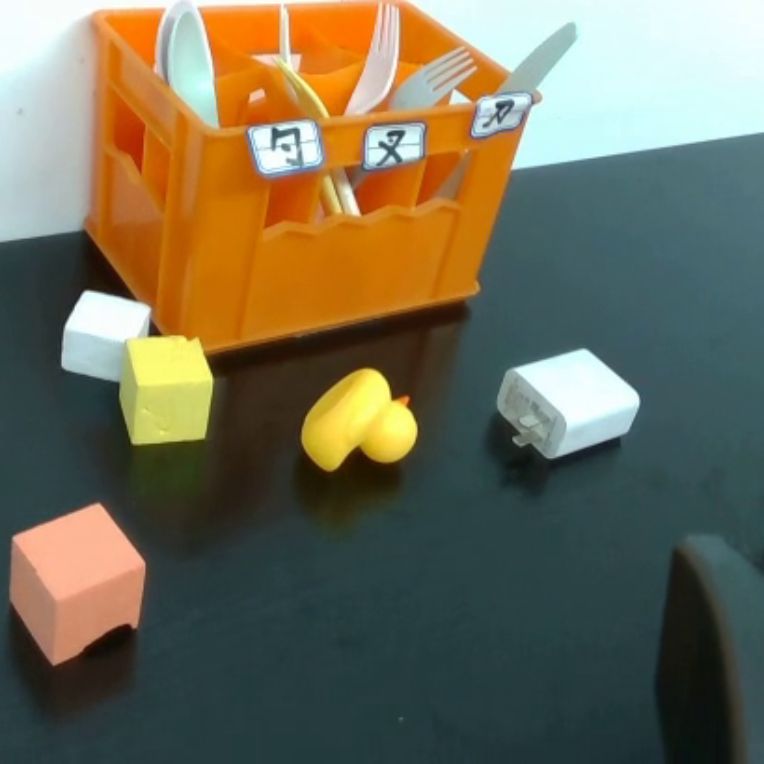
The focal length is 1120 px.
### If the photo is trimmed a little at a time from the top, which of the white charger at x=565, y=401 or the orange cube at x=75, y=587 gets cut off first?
The white charger.

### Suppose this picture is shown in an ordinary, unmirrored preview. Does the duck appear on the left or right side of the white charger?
Left.

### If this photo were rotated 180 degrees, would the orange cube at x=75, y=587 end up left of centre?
No.

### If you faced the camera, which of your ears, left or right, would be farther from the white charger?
Right.

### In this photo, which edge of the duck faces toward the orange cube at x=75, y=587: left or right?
Left.

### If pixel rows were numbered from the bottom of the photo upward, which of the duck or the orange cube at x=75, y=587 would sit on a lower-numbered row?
The orange cube.

